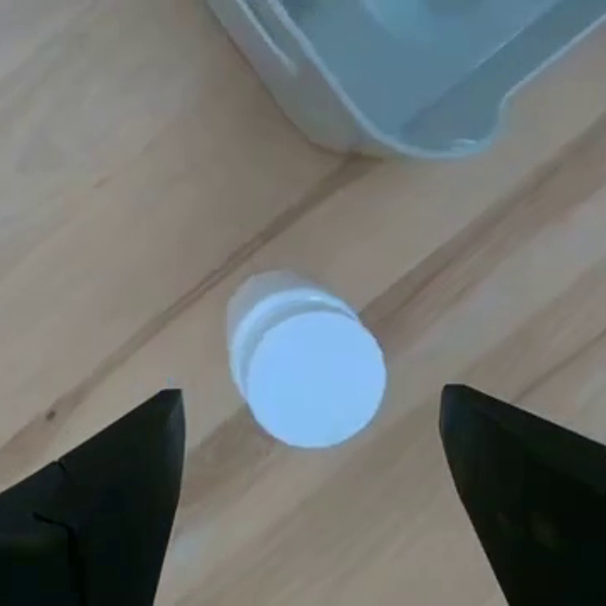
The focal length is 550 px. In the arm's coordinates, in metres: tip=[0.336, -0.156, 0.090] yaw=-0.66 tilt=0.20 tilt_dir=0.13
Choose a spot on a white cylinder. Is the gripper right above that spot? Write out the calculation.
White cylinder: at (305, 352)
Where the gripper would land: (286, 367)
Error right in the picture ≈ 0.005 m
Error up in the picture ≈ 0.004 m
Picture right, in the arm's axes = (cos(yaw), sin(yaw)) = (cos(-0.66), sin(-0.66)) = (0.790, -0.613)
Picture up, in the arm's axes = (-sin(yaw), cos(yaw)) = (0.613, 0.790)
Move = error right · picture right + error up · picture up = 0.005 · (0.790, -0.613) + 0.004 · (0.613, 0.790) = (0.006, 0.000) m
Target = tip + move = (0.336, -0.156) + (0.006, 0.000) = (0.342, -0.156) m
Length of the move = √(0.006² + 0.000²) = 0.006 m
Lined up (within 0.02 m)? 0.006 < 0.02, so yes
